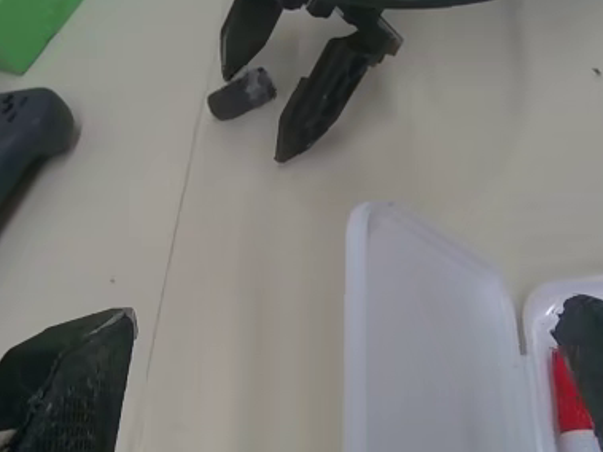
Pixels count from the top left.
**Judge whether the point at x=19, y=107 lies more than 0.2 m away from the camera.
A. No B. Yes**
B

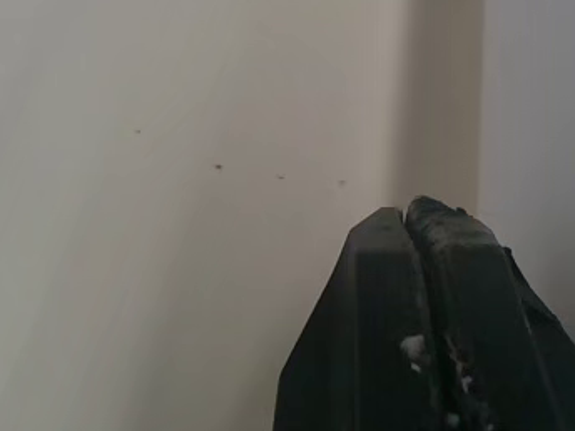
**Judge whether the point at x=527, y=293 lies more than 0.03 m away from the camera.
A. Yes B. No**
A

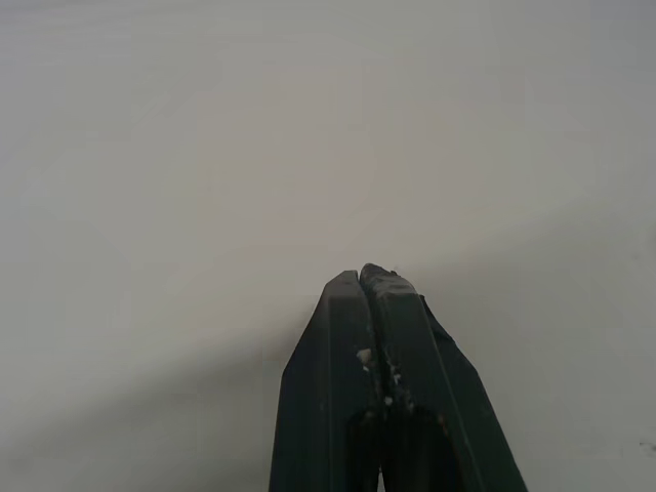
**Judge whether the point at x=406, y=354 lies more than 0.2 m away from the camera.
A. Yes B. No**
B

